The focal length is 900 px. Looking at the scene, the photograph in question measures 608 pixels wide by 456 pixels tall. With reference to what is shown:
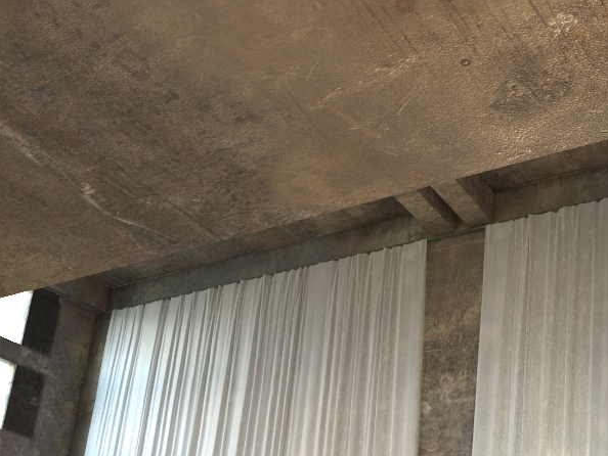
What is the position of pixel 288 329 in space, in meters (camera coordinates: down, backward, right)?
(1.81, -16.22, -0.29)

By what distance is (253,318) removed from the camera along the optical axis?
1691 cm

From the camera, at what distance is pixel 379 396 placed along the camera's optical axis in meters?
14.3

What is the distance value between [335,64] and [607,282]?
966 cm

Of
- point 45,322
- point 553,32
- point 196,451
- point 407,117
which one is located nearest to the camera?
point 553,32

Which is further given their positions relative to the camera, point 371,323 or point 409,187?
point 371,323

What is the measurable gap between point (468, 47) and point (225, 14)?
3.46 feet

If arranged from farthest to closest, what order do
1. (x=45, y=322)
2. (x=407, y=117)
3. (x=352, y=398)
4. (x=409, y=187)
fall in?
(x=45, y=322)
(x=352, y=398)
(x=409, y=187)
(x=407, y=117)

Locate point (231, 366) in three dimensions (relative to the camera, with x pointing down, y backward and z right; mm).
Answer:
(2546, -16706, -1353)

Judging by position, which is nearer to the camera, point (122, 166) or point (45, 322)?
point (122, 166)

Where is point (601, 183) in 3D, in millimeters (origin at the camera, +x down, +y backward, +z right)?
(-698, -13973, 4574)

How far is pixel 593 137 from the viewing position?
178 inches

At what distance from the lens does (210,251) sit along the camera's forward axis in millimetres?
18152

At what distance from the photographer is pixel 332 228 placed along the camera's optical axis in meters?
16.8

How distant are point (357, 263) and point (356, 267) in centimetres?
8

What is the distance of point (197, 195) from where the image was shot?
5.49 metres

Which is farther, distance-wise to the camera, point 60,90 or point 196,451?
point 196,451

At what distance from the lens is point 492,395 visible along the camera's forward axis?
13.1m

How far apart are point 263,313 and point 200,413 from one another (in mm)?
2217

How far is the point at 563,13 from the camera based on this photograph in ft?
12.7

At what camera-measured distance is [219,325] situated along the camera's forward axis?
1740 centimetres

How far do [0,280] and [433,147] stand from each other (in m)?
3.68

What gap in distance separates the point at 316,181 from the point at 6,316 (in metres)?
40.9
